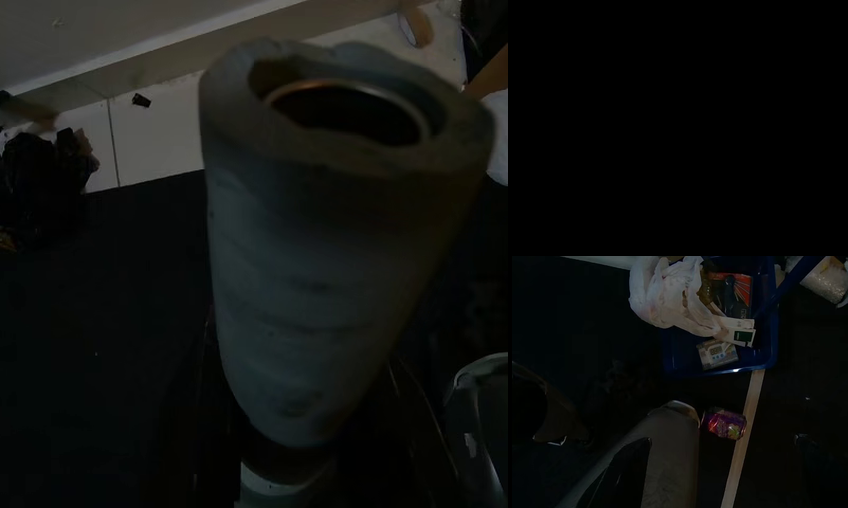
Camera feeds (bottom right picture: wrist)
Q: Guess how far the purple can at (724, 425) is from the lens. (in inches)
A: 22.8 in
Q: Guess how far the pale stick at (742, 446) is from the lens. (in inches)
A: 25.0 in
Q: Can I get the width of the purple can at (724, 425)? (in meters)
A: 0.067 m
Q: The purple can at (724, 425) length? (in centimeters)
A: 10.4 cm
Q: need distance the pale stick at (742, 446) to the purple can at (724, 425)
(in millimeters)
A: 100 mm
